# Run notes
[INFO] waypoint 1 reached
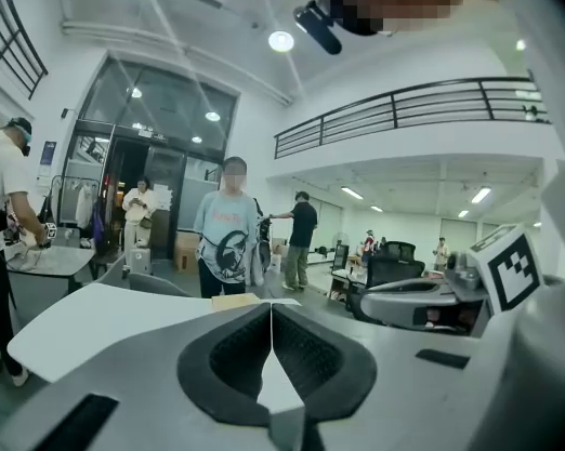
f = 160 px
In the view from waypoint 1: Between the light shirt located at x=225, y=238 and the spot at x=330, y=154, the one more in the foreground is the light shirt located at x=225, y=238.
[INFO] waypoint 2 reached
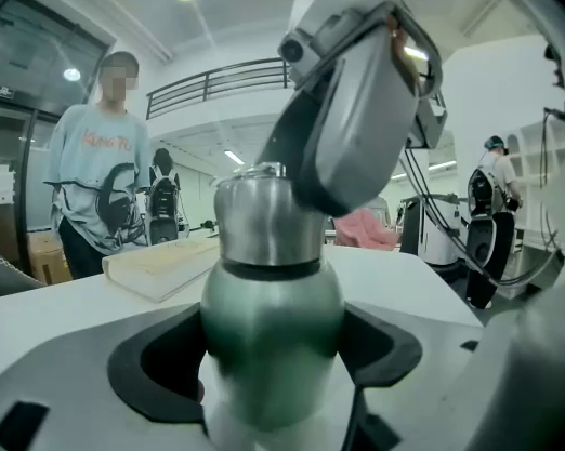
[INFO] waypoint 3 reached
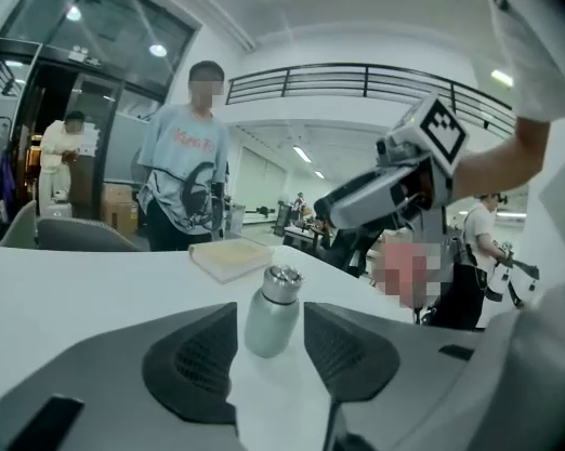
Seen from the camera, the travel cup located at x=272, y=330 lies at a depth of 0.20 meters.
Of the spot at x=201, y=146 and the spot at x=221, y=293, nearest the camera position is the spot at x=221, y=293.
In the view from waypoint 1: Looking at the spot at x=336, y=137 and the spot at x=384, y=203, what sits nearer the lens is the spot at x=336, y=137.
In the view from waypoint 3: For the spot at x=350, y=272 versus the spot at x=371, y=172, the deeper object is the spot at x=350, y=272.
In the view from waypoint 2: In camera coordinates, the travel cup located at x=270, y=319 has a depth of 0.06 meters.
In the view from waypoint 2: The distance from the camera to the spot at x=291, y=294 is 0.07 meters.
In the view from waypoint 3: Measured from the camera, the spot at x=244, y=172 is 4.50 meters away.
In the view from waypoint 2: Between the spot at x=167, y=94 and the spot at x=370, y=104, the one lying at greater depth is the spot at x=167, y=94.
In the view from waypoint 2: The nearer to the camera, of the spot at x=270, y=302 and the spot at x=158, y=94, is the spot at x=270, y=302.
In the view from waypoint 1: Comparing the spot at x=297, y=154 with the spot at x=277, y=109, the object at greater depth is the spot at x=277, y=109.
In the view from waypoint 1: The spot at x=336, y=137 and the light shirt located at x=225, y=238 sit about 3.00 meters from each other.
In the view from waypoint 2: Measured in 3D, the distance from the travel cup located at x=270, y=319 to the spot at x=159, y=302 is 0.20 meters.
